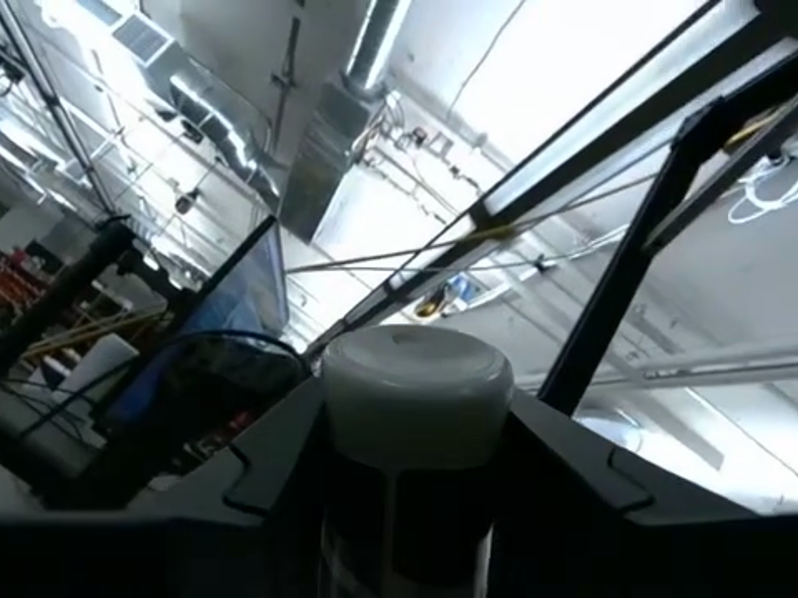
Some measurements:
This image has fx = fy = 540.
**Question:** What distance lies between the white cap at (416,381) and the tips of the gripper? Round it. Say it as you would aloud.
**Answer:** Three centimetres.

